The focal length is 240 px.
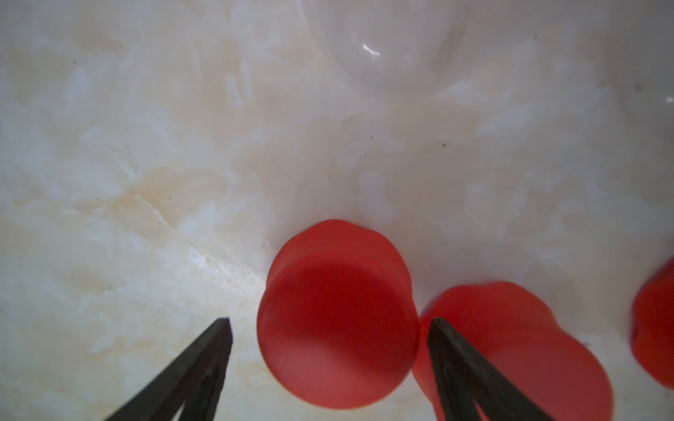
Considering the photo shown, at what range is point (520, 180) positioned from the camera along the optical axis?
0.347ft

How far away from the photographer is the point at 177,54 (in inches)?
4.21

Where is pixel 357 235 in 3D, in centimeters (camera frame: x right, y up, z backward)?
(1.2, -1.4, -10.5)

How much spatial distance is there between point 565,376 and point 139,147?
0.195m

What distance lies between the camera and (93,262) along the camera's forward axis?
12.7 cm

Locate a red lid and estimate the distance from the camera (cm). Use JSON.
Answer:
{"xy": [336, 292], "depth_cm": 8.4}

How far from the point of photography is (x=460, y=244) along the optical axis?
0.112m

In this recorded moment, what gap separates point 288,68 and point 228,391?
0.537ft

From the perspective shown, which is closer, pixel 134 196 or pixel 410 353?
pixel 410 353

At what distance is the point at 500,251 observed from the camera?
0.366ft

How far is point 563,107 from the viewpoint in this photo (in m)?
0.099

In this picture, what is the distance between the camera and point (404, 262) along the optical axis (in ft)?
0.379

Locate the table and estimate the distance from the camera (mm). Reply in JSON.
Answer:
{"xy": [146, 182], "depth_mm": 118}

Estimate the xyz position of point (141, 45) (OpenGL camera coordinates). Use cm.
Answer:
(-8.6, 6.7, -10.7)

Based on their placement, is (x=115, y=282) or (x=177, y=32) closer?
(x=177, y=32)

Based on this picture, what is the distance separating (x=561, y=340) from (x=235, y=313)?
5.54 inches

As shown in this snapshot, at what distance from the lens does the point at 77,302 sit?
132 mm

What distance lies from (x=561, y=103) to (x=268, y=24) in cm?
12.9
